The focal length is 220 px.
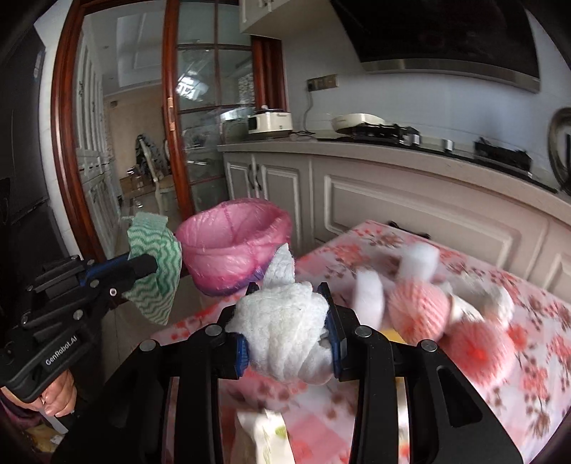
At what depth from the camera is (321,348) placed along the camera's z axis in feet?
0.25

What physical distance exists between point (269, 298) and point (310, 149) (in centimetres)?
67.7

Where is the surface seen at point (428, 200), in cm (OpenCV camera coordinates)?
(34.9, -8.7, 46.3)

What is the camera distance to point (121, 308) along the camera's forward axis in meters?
1.10

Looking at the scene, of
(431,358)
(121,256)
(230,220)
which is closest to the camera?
(431,358)

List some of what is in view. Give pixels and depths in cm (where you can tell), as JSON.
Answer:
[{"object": "white crumpled cloth wad", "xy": [286, 321], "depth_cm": 7.8}, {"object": "glass door", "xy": [211, 142]}, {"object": "pink bag", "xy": [234, 242]}, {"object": "floral-cloth table", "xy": [528, 357]}, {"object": "paper wrapper", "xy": [264, 435]}]

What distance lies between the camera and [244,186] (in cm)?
118.1

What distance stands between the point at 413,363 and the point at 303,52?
169.8 cm

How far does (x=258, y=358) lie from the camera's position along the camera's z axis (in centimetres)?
7.5

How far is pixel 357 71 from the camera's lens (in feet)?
3.08

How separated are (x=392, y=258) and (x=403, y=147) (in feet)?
1.02

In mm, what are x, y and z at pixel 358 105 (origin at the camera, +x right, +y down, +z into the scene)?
(401, -739, 1050)

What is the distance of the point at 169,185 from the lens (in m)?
2.32

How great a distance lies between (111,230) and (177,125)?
155.0 cm

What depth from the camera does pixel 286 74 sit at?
133.8 cm

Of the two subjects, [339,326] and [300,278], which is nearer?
[339,326]

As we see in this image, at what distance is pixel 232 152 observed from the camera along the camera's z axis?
1.16 metres

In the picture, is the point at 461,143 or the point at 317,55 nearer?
the point at 461,143
